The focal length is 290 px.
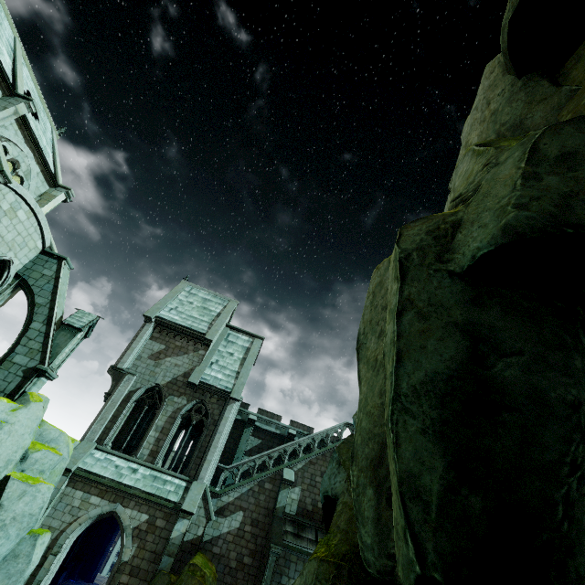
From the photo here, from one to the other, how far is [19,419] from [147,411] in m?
13.2

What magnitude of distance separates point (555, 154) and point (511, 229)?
1192 mm

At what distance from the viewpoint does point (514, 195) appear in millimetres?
3457

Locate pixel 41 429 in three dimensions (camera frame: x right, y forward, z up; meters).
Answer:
(-12.04, 14.03, -6.56)

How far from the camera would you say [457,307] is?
3.45 metres

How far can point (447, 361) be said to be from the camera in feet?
10.4

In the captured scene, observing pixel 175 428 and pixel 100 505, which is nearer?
pixel 100 505

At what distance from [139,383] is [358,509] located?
19456mm

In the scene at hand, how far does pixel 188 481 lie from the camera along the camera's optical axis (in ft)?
56.3

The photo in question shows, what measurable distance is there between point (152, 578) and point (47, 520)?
5915 millimetres

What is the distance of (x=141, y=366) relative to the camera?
797 inches

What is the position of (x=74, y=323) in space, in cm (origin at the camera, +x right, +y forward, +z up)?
(-1174, 1576, -165)

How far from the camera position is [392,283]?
14.6 ft

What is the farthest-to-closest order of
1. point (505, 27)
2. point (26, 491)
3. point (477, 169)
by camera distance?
point (26, 491) → point (505, 27) → point (477, 169)

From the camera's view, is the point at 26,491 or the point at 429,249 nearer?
the point at 429,249

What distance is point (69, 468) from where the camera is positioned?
50.3ft

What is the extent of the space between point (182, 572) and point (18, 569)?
642cm

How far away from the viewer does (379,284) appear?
6.30 metres

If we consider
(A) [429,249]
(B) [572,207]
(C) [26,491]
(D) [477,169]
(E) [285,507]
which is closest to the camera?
(B) [572,207]

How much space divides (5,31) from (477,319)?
94.1 ft

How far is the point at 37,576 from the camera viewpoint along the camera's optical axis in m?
13.4

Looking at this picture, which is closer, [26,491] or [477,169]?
[477,169]

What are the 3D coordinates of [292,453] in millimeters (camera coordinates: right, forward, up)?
(35, 22375, -12341)
